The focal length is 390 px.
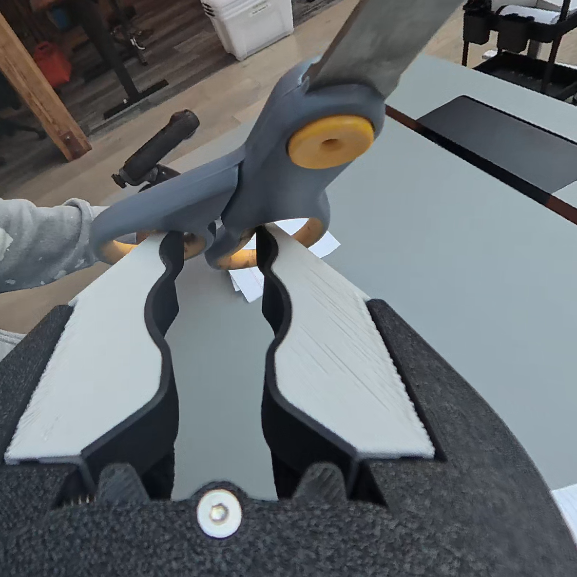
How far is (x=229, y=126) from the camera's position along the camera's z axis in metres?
2.262

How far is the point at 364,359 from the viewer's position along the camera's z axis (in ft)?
0.276

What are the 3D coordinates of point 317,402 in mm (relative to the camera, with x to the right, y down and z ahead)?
(4, 20, 74)

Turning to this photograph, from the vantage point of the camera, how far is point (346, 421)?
0.236 feet

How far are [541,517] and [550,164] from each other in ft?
2.126

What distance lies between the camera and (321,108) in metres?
0.084

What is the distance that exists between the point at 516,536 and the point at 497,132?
710 millimetres

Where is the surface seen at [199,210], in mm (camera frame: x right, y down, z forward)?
(-27, -24, 112)

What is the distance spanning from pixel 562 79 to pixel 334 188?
1609 mm

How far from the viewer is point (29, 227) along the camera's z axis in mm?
420

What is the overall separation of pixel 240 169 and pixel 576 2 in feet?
6.160

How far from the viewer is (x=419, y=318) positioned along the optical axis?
0.501 m

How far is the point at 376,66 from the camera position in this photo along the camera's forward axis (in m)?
0.081

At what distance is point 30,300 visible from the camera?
176.1 cm

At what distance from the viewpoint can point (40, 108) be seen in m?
2.165

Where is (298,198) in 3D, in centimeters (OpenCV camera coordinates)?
(0.2, -2.7, 11.3)
